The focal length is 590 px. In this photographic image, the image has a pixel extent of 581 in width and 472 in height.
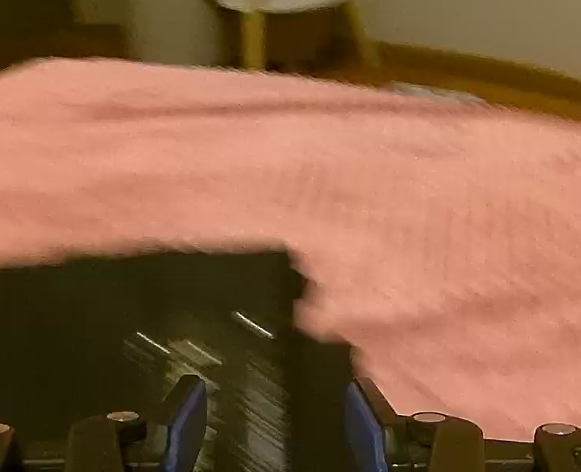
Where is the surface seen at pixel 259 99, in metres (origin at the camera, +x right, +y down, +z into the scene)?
(-0.026, -0.119, 0.508)

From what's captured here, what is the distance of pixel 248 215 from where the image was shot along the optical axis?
0.374m

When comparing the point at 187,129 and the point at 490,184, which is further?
the point at 187,129

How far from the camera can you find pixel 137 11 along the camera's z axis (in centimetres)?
176.9

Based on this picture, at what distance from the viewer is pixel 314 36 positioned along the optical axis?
1.738 meters

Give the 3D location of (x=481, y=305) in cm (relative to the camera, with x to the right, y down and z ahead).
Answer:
(9.9, 3.5, 29.2)

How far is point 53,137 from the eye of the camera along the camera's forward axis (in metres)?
0.494

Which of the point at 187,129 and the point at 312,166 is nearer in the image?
the point at 312,166

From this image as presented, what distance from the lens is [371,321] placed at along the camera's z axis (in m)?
0.292

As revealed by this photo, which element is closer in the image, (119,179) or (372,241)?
(372,241)

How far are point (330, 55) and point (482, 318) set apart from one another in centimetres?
167.0

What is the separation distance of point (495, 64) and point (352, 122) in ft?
4.549

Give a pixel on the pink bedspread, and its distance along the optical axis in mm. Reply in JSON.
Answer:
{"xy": [503, 232], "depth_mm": 334}

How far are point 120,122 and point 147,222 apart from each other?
165mm

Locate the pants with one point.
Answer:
(43, 343)

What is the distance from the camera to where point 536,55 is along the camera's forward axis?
62.75 inches

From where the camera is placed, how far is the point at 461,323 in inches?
11.22

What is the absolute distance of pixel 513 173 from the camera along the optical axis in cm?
38.0

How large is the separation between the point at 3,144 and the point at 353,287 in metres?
0.371
